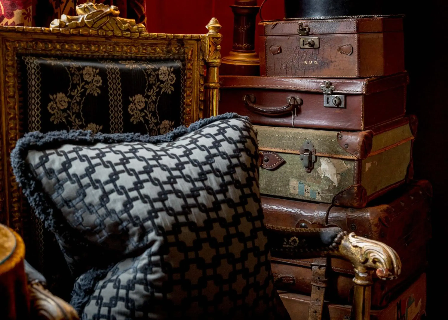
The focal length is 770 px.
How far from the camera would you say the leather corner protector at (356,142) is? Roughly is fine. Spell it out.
one hundred eighty-one centimetres

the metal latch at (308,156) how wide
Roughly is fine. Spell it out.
four centimetres

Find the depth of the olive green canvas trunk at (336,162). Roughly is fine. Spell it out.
one hundred eighty-six centimetres

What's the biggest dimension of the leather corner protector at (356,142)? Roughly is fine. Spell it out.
eight centimetres

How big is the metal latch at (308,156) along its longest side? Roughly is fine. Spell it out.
eight centimetres

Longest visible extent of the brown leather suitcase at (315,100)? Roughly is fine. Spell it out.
forty-six centimetres

